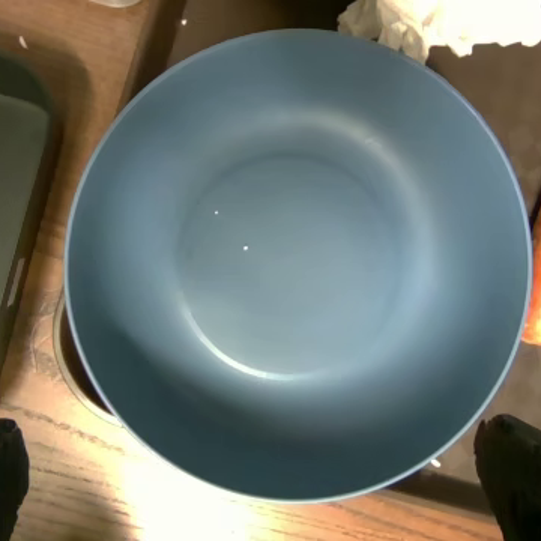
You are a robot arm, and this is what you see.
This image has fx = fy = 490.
Which sideways direction, as seen in the image, moves the gripper away from the white tissue?
A. left
B. right
A
up or down in the image to move the gripper away from the white tissue?
A. up
B. down
B
